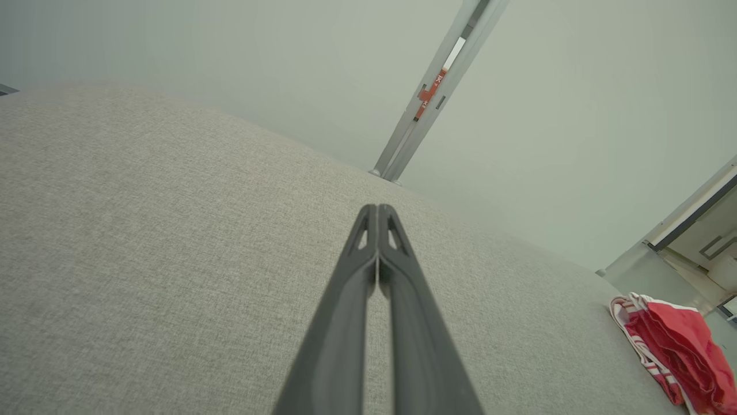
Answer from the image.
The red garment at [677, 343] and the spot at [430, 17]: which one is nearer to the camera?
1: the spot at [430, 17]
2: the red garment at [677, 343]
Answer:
2
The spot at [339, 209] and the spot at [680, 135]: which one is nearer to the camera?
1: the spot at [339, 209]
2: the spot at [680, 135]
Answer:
1
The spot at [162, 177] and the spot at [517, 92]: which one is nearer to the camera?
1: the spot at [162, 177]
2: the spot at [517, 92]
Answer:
1
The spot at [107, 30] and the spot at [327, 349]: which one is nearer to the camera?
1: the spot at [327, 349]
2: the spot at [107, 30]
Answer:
1
